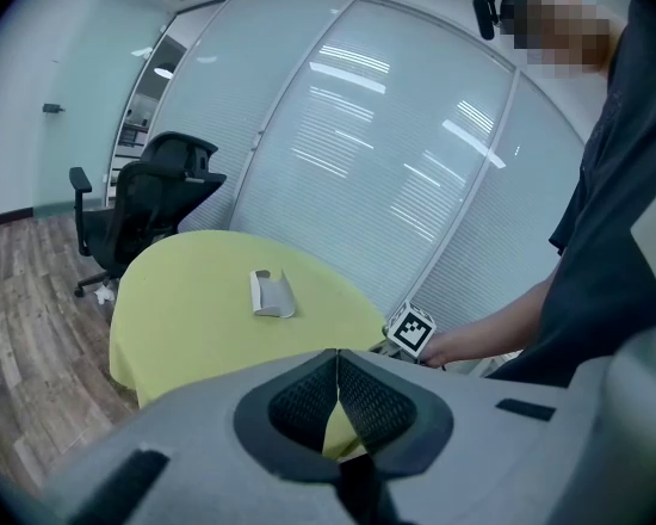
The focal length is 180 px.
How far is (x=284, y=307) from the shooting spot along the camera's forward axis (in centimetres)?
44.6

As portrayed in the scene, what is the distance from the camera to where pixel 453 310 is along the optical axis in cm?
87.5

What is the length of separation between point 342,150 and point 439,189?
19.98 inches

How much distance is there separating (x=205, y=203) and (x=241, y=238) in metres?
0.525

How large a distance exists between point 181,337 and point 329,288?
1.666ft

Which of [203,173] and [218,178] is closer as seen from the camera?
[203,173]

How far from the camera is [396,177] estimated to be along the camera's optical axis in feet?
2.548

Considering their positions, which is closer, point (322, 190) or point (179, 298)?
point (179, 298)

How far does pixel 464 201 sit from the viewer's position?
2.421ft

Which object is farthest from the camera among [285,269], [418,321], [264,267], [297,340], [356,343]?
[285,269]

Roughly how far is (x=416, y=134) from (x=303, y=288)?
34.52 inches

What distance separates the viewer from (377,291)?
0.936m

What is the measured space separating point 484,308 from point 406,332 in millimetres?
974

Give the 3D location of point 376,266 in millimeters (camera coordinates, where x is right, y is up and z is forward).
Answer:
(248, -22, 904)

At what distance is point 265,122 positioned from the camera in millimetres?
784

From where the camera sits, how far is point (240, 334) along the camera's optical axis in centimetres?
32.2

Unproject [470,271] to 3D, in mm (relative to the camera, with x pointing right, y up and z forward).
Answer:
(763, -50, 807)

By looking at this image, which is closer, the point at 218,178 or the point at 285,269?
the point at 285,269

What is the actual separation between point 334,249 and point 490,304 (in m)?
0.986

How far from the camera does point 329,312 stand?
1.766ft

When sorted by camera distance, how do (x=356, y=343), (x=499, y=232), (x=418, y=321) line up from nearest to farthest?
(x=418, y=321) < (x=356, y=343) < (x=499, y=232)

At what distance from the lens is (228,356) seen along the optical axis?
10.56 inches

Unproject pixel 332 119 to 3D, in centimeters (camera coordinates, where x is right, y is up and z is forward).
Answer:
(1.5, 70.7, 75.2)
